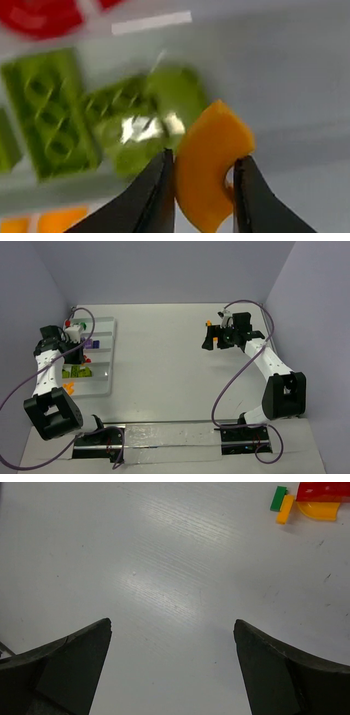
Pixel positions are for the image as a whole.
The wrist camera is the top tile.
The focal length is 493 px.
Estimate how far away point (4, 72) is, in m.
0.227
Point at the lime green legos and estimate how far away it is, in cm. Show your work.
Position in the image: (52, 122)
Edges: (35, 56), (68, 174)
Span in pixels = √((68 - 35)² + (174 - 56)²) = 123 px
Physical span ≈ 6.1 cm
Depth = focal length · physical span / span in pixels = 493 · 6.1 / 123 = 24.4 cm
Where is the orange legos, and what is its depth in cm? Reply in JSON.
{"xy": [12, 232], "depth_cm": 26.6}
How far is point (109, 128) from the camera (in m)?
0.238
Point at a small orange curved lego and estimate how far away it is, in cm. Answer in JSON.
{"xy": [209, 165], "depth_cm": 13.1}
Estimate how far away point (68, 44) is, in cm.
24.4
